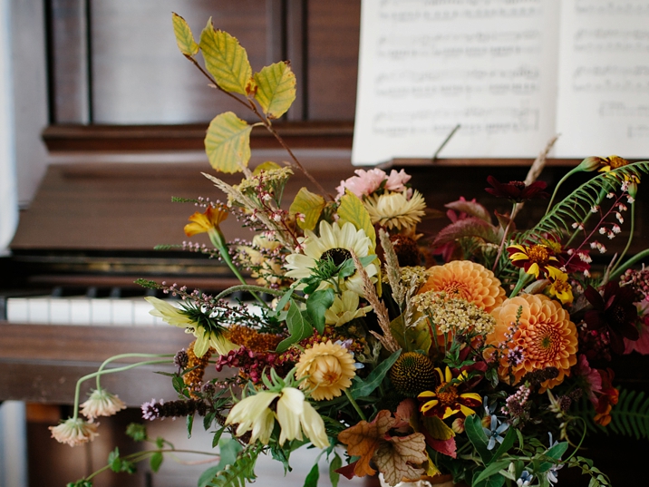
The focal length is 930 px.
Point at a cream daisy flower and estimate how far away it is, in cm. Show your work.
Pixel: (334, 249)
Opposite edges: (286, 256), (373, 248)
Apparent size = √((373 − 286)² + (256 − 248)²) = 87 px
True size ≈ 6.3 cm
Depth = focal length × true size ÷ apparent size = 930 × 6.3 ÷ 87 = 67.3 cm
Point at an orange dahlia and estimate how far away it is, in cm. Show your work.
Pixel: (533, 337)
Opposite edges: (505, 302), (564, 378)
Apparent size = √((564 − 505)² + (378 − 302)²) = 96 px
True size ≈ 6.8 cm
Depth = focal length × true size ÷ apparent size = 930 × 6.8 ÷ 96 = 65.9 cm
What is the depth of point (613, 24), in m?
1.140
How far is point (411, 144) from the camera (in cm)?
114.4
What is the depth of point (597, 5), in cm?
114.3
